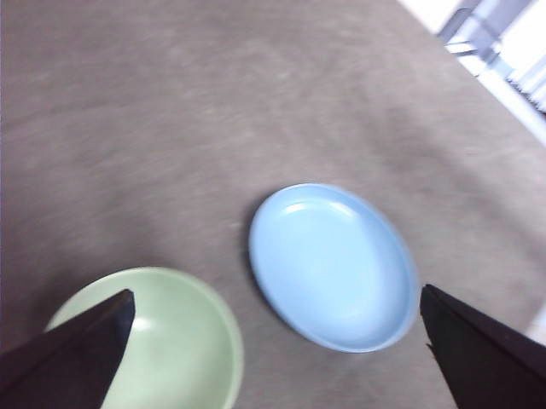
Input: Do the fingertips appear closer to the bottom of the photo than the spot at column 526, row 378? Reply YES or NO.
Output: NO.
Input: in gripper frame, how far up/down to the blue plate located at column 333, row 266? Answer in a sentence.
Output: The up/down offset of the blue plate located at column 333, row 266 from the tool axis, in the gripper's frame, is 15.1 cm down.
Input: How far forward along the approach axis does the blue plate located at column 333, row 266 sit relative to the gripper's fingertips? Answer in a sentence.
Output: Depth-wise, along the approach, the blue plate located at column 333, row 266 lies in front of the fingers by 28.8 cm.
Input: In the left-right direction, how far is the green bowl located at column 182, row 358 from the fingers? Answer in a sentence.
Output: The arm's lateral step to align the jaws with the green bowl located at column 182, row 358 is 8.4 cm to the left.
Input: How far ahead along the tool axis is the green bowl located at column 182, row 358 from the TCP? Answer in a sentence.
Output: Moving straight along its axis, the tool tip reaches the level of the green bowl located at column 182, row 358 after 16.3 cm.
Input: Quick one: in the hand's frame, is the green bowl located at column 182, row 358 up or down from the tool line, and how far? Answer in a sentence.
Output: In the tool frame, the vertical correction needed to align with the green bowl located at column 182, row 358 is 17.0 cm down.
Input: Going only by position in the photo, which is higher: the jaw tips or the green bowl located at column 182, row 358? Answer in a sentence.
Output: In the photo, the jaw tips appear higher than the green bowl located at column 182, row 358.
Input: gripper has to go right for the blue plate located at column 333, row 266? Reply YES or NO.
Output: YES.
